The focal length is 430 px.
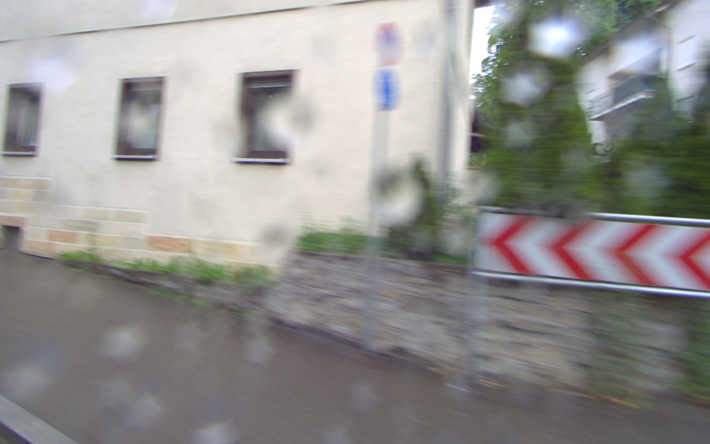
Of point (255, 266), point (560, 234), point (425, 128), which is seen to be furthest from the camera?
point (255, 266)

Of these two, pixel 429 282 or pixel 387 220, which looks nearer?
pixel 429 282

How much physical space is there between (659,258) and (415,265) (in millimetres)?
2078

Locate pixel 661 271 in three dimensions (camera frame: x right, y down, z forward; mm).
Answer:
(2567, 396, 3604)

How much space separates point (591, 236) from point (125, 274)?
5843 millimetres

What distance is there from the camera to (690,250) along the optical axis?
3.57 meters

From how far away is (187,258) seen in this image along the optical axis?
6164 mm

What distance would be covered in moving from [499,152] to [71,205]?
672cm

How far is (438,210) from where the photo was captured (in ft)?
14.1

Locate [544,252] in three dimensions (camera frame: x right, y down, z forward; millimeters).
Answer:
(1665, 259, 3760)

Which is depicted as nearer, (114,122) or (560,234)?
(560,234)

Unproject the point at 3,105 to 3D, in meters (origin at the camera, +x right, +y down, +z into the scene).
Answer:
(-6.34, -2.03, 7.59)

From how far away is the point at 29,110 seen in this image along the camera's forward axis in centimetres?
783

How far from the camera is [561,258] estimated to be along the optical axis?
3717mm

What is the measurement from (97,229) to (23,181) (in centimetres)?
196

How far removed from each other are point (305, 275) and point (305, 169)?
5.09 ft

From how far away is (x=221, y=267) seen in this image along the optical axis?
5964mm

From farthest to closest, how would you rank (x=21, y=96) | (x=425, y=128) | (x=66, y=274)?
(x=21, y=96)
(x=66, y=274)
(x=425, y=128)

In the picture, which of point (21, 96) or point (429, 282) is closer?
point (429, 282)

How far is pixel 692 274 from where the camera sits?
3560mm

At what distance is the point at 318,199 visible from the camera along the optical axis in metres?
5.59

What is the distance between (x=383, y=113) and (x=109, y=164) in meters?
4.92

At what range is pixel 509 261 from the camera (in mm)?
3804
